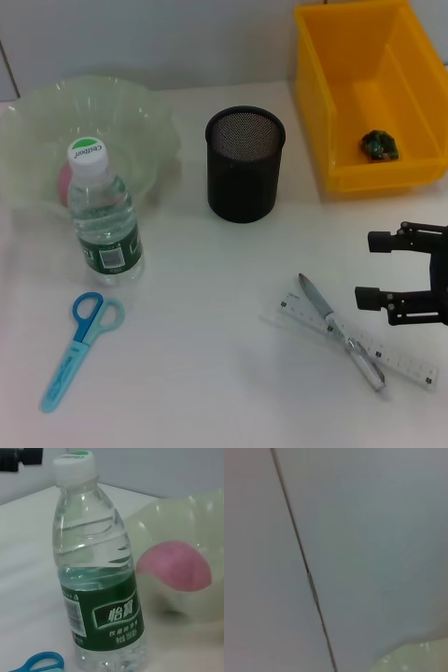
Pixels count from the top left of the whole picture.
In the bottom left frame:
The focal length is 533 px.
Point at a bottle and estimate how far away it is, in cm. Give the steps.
Position in the image: (99, 584)
Opposite edges: (57, 573), (132, 558)
Size in the image = sqrt((132 - 57)^2 + (573 - 558)^2) = 76 px
Actual size: about 5.7 cm
Distance = focal length * actual size / size in the image = 533 * 5.7 / 76 = 40.0 cm
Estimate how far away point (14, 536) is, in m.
0.78
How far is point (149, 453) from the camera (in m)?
0.77
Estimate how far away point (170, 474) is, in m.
0.74
